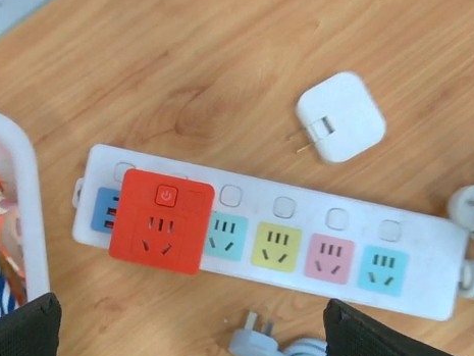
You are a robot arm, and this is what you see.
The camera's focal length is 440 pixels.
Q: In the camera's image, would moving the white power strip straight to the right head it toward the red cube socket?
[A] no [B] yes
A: [A] no
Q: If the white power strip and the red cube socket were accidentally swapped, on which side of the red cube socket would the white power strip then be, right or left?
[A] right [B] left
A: [B] left
